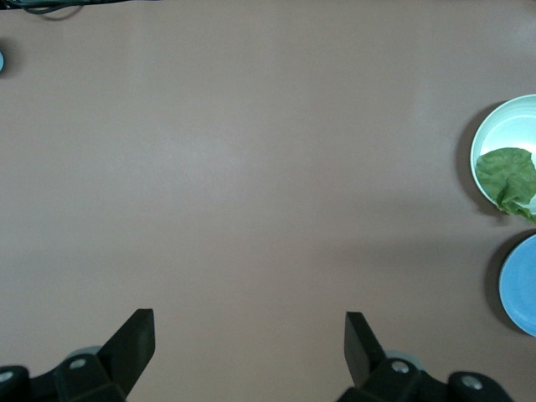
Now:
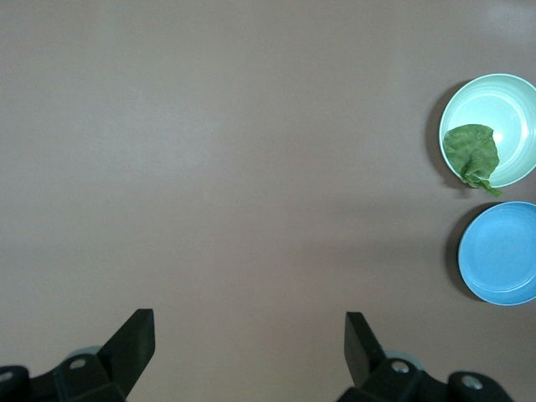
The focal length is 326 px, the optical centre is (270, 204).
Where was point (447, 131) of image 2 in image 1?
[479, 156]
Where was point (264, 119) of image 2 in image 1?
[288, 152]
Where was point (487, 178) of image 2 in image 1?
[527, 205]
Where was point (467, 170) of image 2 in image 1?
[504, 196]
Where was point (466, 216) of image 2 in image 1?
[506, 244]
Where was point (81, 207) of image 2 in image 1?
[117, 242]
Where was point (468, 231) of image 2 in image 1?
[509, 259]
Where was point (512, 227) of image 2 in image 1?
out of view
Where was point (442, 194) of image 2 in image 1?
[477, 222]
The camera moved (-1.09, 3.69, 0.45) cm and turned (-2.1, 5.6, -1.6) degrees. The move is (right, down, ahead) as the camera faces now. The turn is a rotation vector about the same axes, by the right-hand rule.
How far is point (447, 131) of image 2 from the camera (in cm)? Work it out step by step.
Match in image 1: (479, 156)
Lens distortion: small
Corrected for the turn = (479, 156) rotated by (2.1, -5.6, 1.6) degrees = (439, 152)
Parallax in y = 152 - 131 = 21 px
Pixels from centre = 152 - 204 = -52 px
Depth = (focal length · move down - pixels from centre · move ahead) / parallax = (326 · 3.69 - (-52) · 0.45) / 21 = (1202.94 - (-23.4)) / 21 = 1226.34 / 21 = 58.4 cm
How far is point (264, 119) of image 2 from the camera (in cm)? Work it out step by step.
Match in image 1: (288, 152)
Lens distortion: small
Corrected for the turn = (288, 152) rotated by (2.1, -5.6, 1.6) degrees = (258, 140)
Parallax in y = 140 - 119 = 21 px
Pixels from centre = 140 - 204 = -64 px
Depth = (focal length · move down - pixels from centre · move ahead) / parallax = (326 · 3.69 - (-64) · 0.45) / 21 = (1202.94 - (-28.8)) / 21 = 1231.74 / 21 = 58.7 cm
